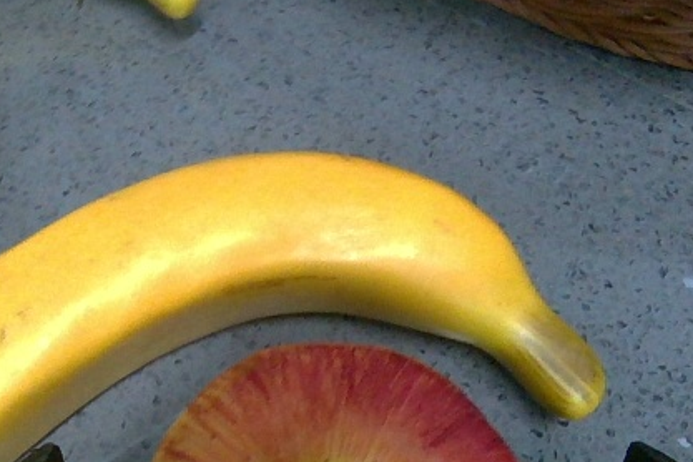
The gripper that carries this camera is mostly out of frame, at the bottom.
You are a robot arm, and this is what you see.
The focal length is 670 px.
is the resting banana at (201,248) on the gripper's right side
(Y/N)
N
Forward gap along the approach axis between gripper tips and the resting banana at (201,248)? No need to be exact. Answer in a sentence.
Looking down the gripper's axis, the fingertips are behind the resting banana at (201,248) by 5 centimetres.
